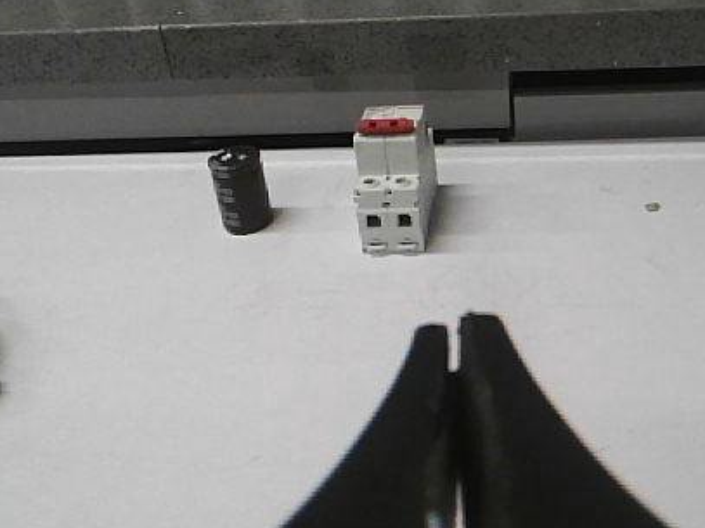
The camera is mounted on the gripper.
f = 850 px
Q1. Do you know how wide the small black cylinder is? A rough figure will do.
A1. 3 cm

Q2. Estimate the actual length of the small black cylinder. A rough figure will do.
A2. 5 cm

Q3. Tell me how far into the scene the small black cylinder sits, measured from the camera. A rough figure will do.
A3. 49 cm

